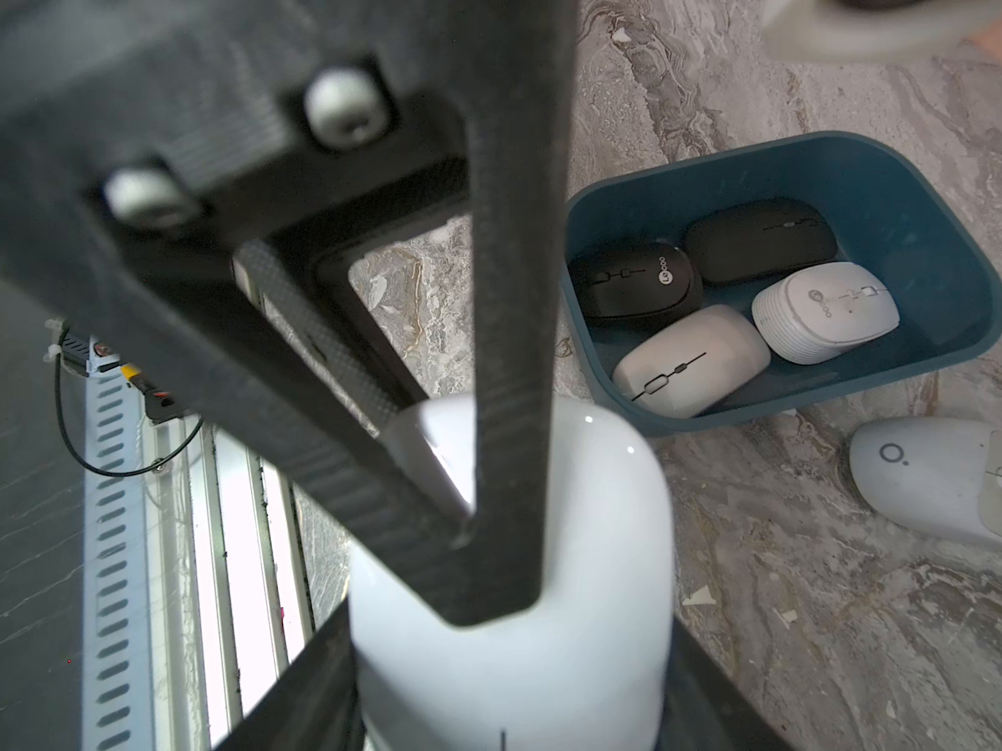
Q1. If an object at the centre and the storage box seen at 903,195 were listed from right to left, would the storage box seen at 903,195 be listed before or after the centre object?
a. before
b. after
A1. a.

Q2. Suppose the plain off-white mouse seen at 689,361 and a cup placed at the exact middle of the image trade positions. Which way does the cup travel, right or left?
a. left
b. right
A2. b.

